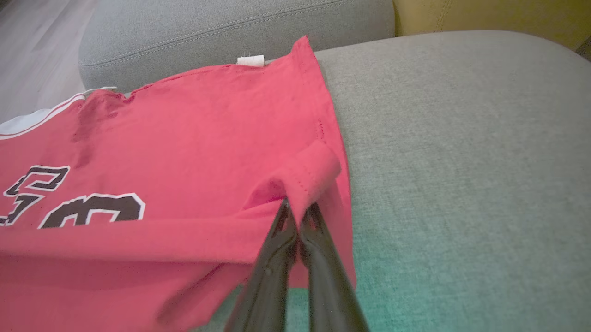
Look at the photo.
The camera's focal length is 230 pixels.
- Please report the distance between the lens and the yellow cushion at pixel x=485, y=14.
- roughly 29.2 centimetres
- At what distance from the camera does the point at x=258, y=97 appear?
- roughly 19.5 centimetres
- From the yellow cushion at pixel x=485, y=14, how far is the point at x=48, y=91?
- roughly 148.8 centimetres
